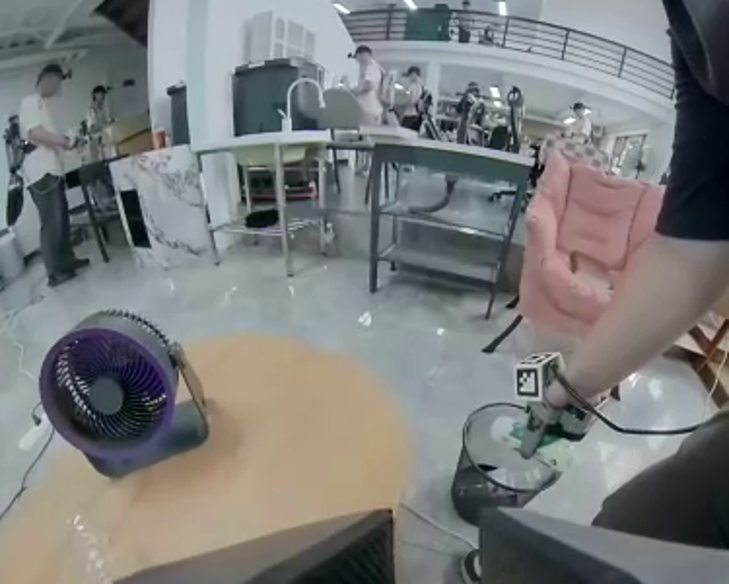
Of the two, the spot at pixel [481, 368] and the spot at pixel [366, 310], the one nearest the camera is the spot at pixel [481, 368].
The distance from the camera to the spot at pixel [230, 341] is 0.53 metres.
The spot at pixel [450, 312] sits 1.50 metres from the camera.
